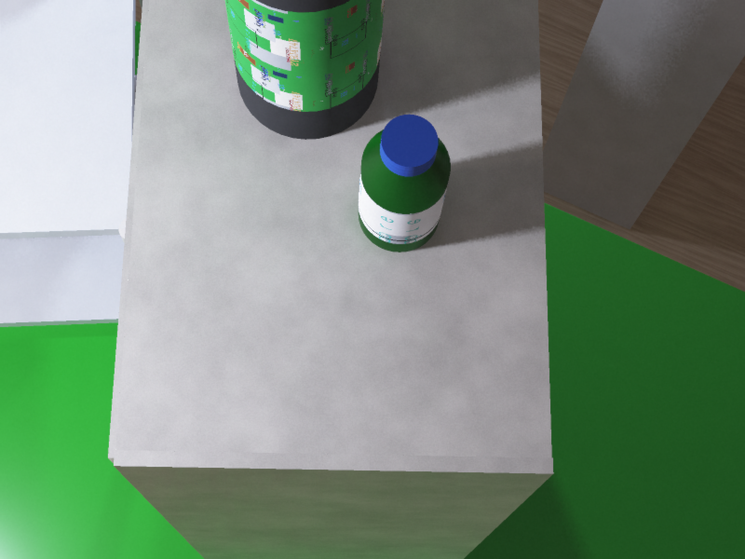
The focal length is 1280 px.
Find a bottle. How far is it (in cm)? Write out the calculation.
Position in the image: (402, 184)
Opposite edges: (360, 180), (446, 186)
Size in pixels = sqrt((446 - 360)**2 + (186 - 180)**2) = 86 px
Real size ~ 4.7 cm
Distance = focal length * real size / size in pixels = 1280 * 4.7 / 86 = 70.0 cm
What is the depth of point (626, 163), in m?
2.13
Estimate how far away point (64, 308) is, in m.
1.33
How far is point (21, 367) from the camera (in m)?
1.32
